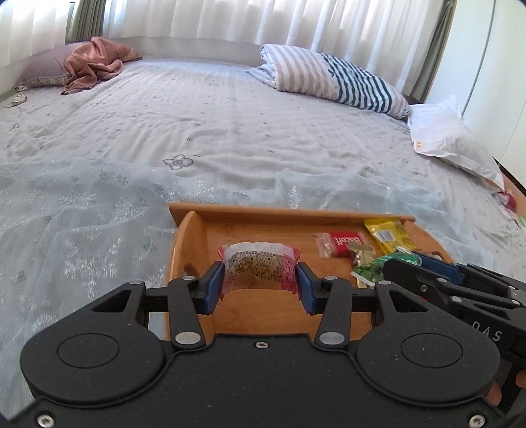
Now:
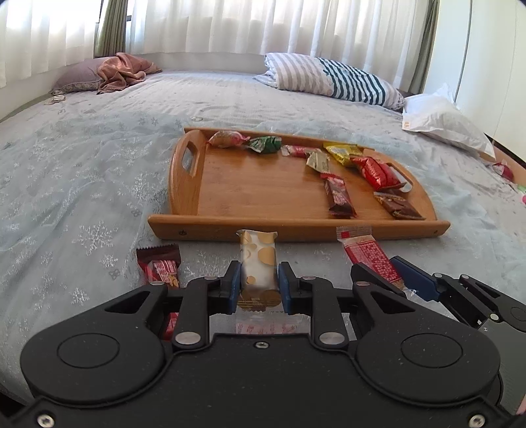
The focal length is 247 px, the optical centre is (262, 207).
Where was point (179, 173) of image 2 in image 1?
hidden
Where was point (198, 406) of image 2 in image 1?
on the gripper
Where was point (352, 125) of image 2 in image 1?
[372, 156]
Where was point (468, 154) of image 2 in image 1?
[477, 181]
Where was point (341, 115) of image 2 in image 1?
[355, 136]
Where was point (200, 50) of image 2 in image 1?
[187, 35]
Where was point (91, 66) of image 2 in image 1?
[59, 56]
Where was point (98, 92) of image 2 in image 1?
[62, 92]
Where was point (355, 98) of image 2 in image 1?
[360, 104]
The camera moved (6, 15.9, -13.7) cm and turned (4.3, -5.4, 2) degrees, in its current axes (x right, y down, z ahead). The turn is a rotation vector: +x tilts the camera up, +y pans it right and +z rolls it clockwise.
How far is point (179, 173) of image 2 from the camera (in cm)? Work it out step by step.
Same point in image 1: hidden, so can't triangulate
Estimated depth ~ 25.6 cm
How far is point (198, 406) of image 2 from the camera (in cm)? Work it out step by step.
Same point in image 1: it moves with the camera, so can't triangulate
Estimated depth ~ 3.7 cm
